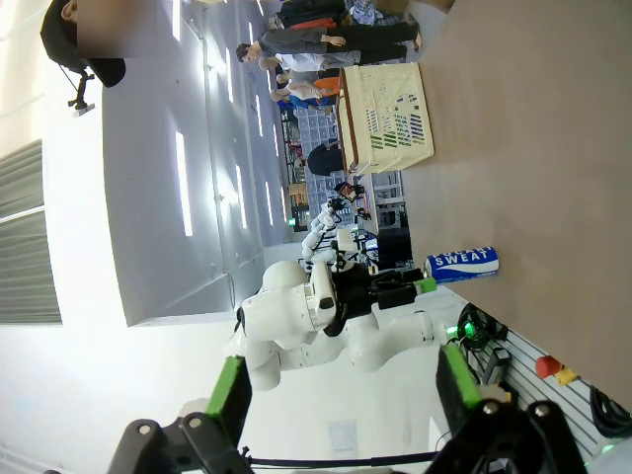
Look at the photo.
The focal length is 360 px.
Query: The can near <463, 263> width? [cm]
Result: 5.0 centimeters
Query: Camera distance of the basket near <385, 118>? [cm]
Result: 80.8 centimeters
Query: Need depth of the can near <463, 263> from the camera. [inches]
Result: 21.9 inches
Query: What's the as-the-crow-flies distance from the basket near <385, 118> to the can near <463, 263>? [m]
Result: 0.422 meters
